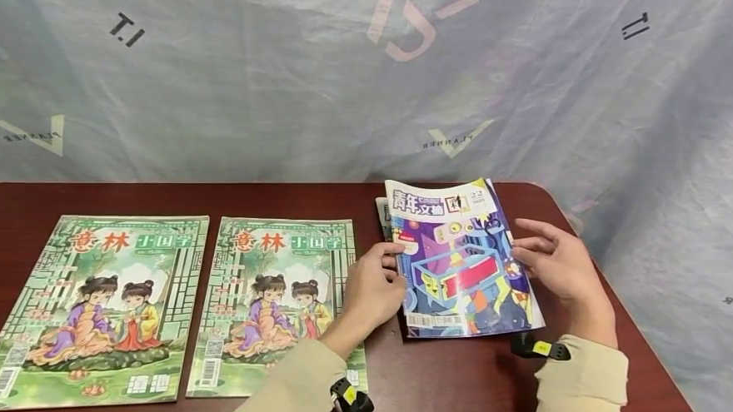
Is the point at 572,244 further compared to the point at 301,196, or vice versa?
the point at 301,196

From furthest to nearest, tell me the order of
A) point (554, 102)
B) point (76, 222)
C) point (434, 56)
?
point (554, 102) → point (76, 222) → point (434, 56)

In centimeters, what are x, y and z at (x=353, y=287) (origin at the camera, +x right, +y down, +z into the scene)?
(-1.7, 10.8, 47.4)

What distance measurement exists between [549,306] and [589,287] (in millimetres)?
126

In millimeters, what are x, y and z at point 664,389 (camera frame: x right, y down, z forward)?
(369, 254, 534)

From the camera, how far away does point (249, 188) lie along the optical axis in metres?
0.681

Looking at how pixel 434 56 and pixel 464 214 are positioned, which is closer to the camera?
pixel 434 56

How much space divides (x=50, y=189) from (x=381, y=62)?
56.8 cm

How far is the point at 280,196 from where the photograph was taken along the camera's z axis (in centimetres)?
67.5

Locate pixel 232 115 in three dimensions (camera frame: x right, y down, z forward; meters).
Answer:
(-0.181, -0.136, 0.513)

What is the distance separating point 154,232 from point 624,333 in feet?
2.268

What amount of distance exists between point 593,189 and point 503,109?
10.24 inches

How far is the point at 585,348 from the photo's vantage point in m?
0.440

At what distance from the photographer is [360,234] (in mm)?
629

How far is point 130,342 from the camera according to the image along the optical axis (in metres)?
0.459

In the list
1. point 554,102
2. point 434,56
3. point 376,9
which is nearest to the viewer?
point 376,9

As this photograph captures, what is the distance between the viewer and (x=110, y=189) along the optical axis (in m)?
0.627

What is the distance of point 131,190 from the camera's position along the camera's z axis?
0.629 meters

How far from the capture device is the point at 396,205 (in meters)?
0.612

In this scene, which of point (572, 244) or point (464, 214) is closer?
point (572, 244)

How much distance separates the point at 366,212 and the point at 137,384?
41.0cm

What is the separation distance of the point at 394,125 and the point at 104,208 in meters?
0.478

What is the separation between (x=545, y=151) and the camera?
73.0 cm
